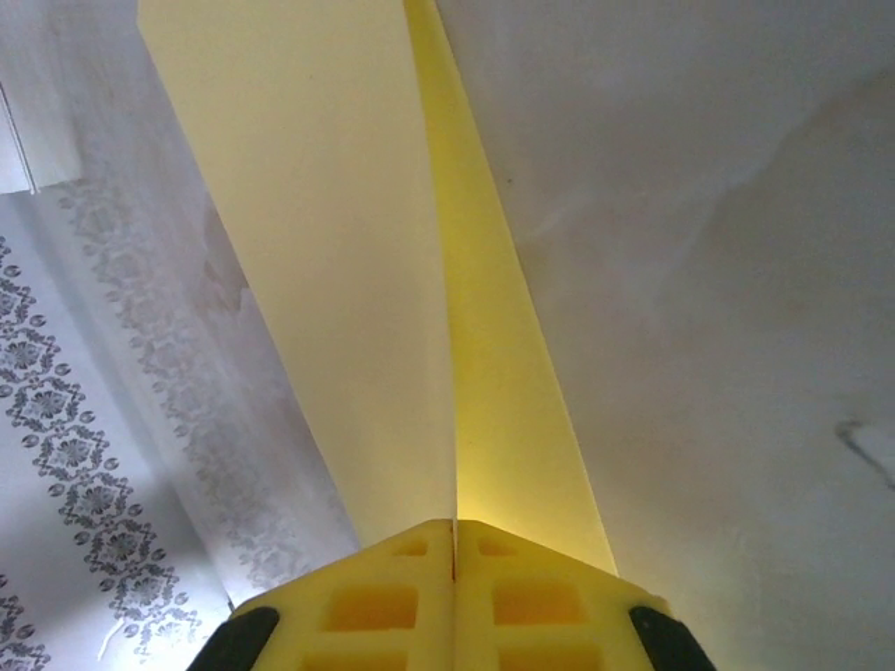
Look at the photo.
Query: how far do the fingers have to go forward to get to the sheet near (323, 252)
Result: roughly 36mm
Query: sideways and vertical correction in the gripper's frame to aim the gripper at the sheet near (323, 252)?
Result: 25mm to the left / 41mm up
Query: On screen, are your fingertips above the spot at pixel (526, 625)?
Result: yes
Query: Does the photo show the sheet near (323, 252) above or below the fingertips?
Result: above
